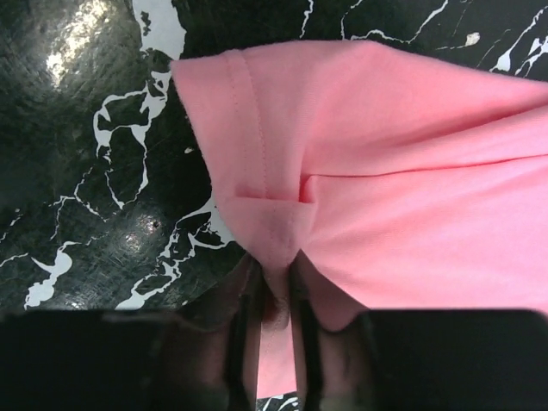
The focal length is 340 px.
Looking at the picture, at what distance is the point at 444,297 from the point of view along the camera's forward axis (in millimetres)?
179

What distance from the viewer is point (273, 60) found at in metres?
0.112

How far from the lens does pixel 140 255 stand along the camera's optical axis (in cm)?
14.0

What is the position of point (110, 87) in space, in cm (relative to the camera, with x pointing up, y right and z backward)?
(4.0, -5.5, -11.3)

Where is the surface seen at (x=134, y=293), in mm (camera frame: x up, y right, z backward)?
(-38, -60, -146)

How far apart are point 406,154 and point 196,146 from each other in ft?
0.274

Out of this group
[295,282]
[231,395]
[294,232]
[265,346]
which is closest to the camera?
[231,395]

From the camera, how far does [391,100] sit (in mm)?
129

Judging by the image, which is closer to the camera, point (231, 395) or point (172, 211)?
point (231, 395)

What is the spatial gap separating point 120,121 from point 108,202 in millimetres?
32

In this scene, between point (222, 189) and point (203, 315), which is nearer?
point (203, 315)

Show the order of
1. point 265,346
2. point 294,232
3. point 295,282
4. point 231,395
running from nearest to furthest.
point 231,395, point 295,282, point 294,232, point 265,346

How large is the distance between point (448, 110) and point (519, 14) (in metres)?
0.050

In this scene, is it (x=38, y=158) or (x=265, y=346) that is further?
(x=265, y=346)

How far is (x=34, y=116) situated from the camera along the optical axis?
11.1 centimetres

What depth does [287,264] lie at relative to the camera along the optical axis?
4.76 inches

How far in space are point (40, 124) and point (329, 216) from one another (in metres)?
0.109

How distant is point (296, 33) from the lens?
120 mm

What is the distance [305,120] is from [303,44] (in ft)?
0.084

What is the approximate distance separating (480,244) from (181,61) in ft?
0.528

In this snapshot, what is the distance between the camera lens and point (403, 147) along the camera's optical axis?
0.447 ft

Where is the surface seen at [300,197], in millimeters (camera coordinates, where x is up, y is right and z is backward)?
(3, 10, -129)

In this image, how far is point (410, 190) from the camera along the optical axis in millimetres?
143
